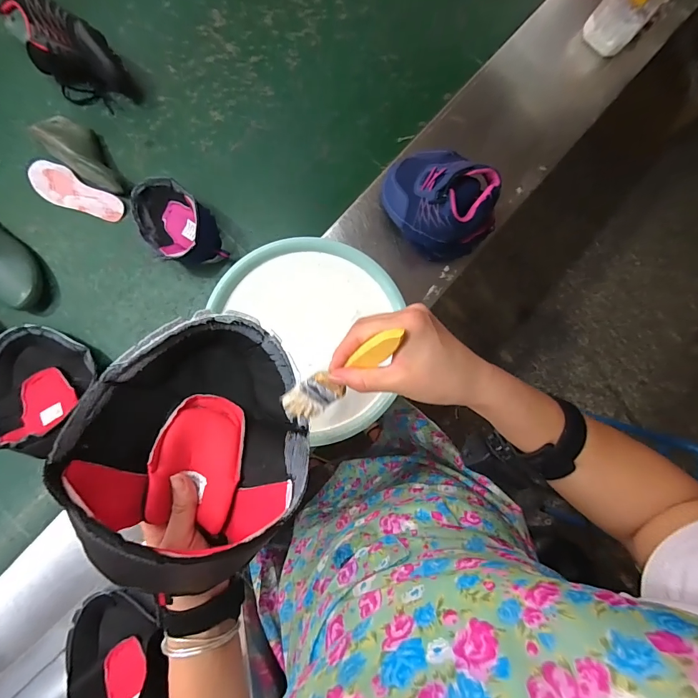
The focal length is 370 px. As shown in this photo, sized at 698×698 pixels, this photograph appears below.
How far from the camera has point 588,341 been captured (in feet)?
4.76

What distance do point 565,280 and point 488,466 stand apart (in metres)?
1.35

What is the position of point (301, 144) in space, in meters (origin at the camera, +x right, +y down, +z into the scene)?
(-0.090, -0.387, 0.701)

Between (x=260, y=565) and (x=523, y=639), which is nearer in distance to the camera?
(x=523, y=639)

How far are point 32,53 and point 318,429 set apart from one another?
79.7 cm

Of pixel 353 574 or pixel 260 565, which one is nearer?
pixel 353 574

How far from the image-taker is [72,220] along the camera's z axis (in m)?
0.67

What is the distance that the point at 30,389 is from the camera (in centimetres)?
62.7

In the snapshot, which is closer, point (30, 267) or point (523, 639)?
point (523, 639)

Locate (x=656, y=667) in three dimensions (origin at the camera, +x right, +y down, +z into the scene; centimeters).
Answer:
(13.2, 13.7, 15.9)

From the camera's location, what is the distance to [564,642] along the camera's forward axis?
18.3cm

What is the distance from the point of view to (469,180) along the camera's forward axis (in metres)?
0.60

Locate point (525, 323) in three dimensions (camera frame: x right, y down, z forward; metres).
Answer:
(0.671, -0.096, 1.405)

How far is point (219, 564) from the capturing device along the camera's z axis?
0.935ft

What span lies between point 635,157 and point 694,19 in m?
0.39

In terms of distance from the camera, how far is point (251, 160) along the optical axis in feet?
2.29

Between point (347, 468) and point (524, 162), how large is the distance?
70.7 centimetres

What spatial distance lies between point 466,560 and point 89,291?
28.53 inches

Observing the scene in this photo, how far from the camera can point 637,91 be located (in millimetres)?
1356

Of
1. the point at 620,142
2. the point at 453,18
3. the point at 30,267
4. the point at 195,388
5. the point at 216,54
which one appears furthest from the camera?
the point at 620,142

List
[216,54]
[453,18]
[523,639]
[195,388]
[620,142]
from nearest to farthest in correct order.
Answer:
1. [523,639]
2. [195,388]
3. [216,54]
4. [453,18]
5. [620,142]

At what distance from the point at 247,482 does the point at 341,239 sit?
19.24 inches

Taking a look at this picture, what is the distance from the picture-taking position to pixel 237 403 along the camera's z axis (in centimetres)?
36.2
